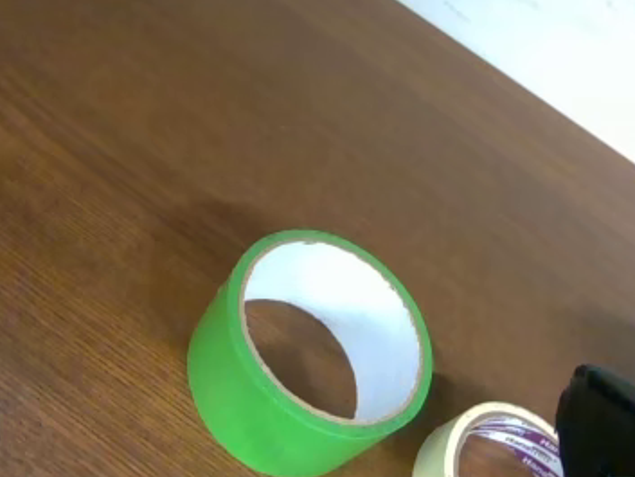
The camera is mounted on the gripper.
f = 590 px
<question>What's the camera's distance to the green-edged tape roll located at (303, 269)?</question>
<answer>26.2 centimeters</answer>
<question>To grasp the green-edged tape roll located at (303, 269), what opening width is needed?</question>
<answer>9.6 centimeters</answer>
